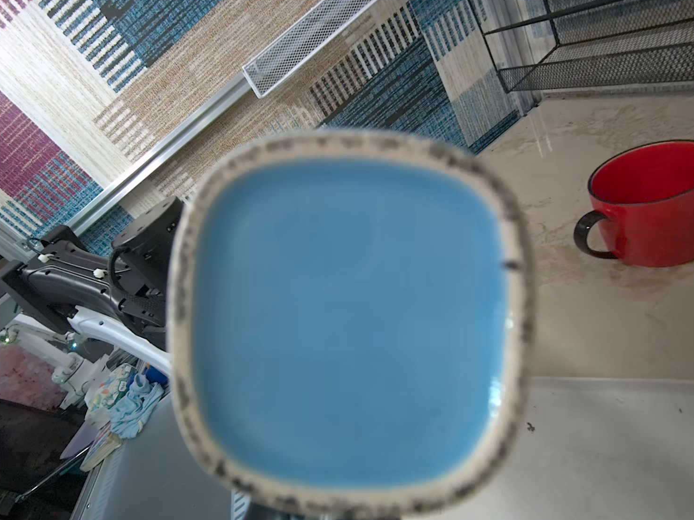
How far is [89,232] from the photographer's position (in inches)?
23.56

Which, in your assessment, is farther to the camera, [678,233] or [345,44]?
[345,44]

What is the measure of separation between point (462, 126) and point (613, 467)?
0.66m

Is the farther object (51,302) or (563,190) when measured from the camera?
(563,190)

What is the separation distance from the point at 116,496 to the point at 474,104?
1071 millimetres

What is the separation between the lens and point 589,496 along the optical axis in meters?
0.26

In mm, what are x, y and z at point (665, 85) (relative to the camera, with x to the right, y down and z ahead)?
(482, -249, 535)

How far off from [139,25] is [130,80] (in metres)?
0.08

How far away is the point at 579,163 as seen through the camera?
1.703ft

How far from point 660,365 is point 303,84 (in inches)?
24.83

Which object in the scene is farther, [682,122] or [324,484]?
[682,122]

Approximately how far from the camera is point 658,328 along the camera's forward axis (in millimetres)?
316

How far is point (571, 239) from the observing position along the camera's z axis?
43.5 centimetres

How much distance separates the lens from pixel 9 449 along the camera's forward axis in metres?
1.38

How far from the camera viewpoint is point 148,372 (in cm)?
78.9

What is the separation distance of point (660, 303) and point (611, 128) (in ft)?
1.07

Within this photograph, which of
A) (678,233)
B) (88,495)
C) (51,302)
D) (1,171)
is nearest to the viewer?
(678,233)

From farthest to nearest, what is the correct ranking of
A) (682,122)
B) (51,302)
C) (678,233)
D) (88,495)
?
(88,495) > (682,122) > (51,302) > (678,233)

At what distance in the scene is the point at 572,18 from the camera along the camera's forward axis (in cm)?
58.5

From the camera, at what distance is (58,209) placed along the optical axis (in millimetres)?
567

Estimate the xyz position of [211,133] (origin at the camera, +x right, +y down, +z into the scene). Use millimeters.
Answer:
(-268, -231, 603)

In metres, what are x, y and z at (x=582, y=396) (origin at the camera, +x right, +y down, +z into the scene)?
(0.211, 0.116, 0.306)

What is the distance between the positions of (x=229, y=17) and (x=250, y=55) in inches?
2.46
